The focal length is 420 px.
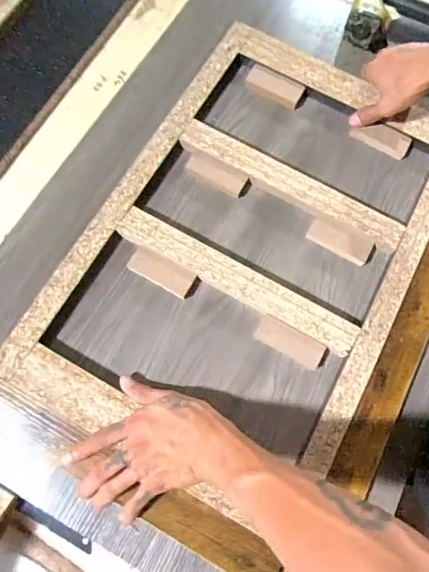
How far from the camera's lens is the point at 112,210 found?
0.52 m

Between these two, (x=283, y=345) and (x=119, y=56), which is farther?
(x=119, y=56)

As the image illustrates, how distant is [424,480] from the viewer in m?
0.46

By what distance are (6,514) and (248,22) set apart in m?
0.72

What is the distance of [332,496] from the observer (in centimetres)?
31.3

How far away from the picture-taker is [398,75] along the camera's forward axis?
1.604 ft

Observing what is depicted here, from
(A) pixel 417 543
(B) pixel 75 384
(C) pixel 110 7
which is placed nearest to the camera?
(A) pixel 417 543

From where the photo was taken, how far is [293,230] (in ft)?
1.78

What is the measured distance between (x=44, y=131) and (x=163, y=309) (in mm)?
310

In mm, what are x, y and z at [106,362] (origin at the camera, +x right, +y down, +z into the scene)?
(-124, 88, 495)

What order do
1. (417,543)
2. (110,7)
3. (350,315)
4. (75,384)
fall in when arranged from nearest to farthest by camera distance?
(417,543) → (75,384) → (350,315) → (110,7)

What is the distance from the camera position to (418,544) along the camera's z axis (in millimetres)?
269

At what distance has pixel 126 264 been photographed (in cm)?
52.8

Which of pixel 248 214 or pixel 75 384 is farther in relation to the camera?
pixel 248 214

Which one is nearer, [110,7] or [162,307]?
[162,307]

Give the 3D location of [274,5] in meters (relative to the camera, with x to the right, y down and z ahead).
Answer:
(0.095, -0.441, 0.645)

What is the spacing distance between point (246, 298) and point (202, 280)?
5.7 cm

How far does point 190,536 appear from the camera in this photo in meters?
0.44

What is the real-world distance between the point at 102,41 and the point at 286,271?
43.7 cm

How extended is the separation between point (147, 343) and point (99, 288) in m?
0.09

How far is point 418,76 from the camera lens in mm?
468

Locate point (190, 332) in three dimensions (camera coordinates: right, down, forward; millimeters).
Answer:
(-28, 55, 511)

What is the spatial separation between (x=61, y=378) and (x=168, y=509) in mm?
177
